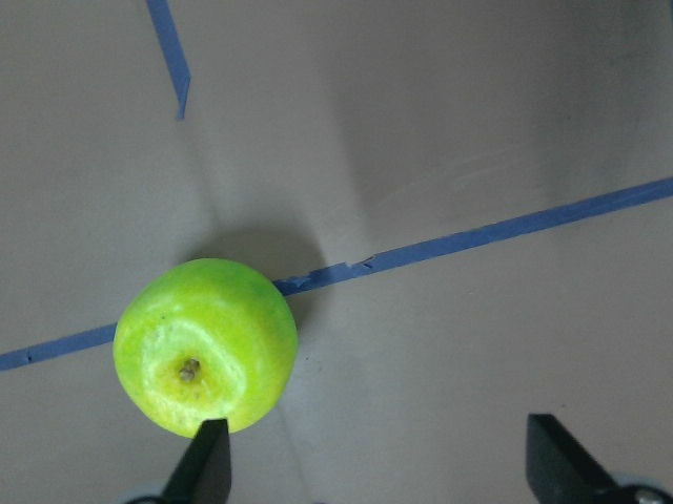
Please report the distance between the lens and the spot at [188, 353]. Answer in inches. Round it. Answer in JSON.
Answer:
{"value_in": 8}
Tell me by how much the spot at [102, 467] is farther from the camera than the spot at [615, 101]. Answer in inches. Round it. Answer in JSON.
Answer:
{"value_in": 2}
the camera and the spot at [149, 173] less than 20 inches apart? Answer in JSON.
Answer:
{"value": true}
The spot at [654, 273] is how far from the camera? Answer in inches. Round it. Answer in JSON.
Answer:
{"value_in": 10}
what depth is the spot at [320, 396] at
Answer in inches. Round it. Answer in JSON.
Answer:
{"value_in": 11}
